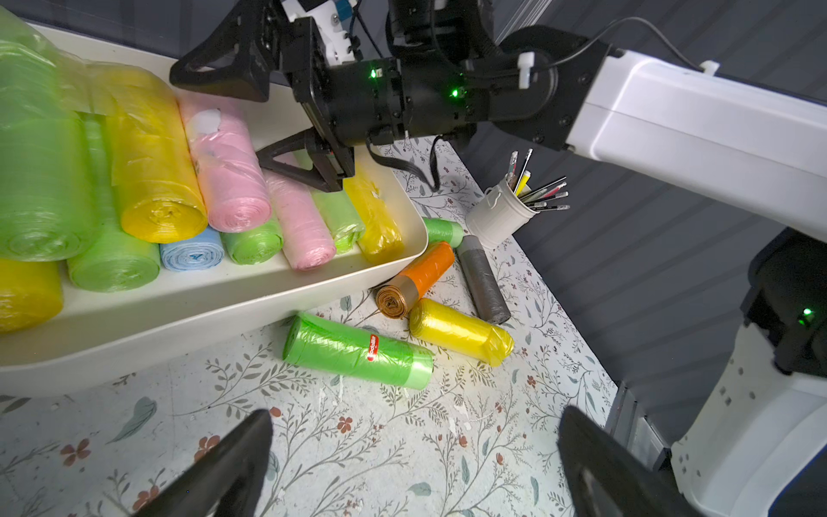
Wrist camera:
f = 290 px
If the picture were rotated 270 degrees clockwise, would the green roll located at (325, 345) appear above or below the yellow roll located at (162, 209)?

above

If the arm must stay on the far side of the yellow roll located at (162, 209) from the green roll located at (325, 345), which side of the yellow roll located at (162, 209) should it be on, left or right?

left

